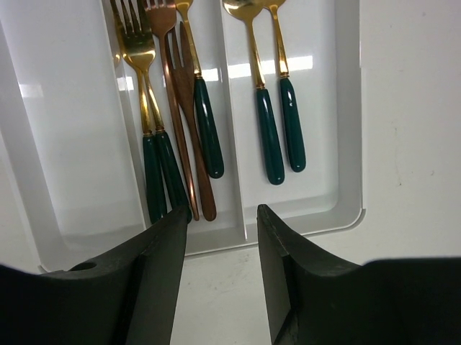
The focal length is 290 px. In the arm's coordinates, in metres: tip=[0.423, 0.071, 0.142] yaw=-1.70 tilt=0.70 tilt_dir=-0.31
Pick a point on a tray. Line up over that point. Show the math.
Tray: pixel (72, 144)
Going straight down, the gripper lands at: (209, 176)
Gap right in the image ≈ -0.111 m
Gap up in the image ≈ 0.031 m
Image right, in the arm's axes = (cos(yaw), sin(yaw)) = (cos(-1.70), sin(-1.70)) = (-0.129, -0.992)
Image up, in the arm's axes = (-sin(yaw), cos(yaw)) = (0.992, -0.129)
Move = gap right * image right + gap up * image up = -0.111 * (-0.129, -0.992) + 0.031 * (0.992, -0.129) = (0.045, 0.106) m
New position = tip + move = (0.423, 0.071) + (0.045, 0.106) = (0.468, 0.177) m
Length of the move = sqrt(0.045^2 + 0.106^2) = 0.115 m
Lined up before moving (within 0.02 m)? 0.115 >= 0.02, so no
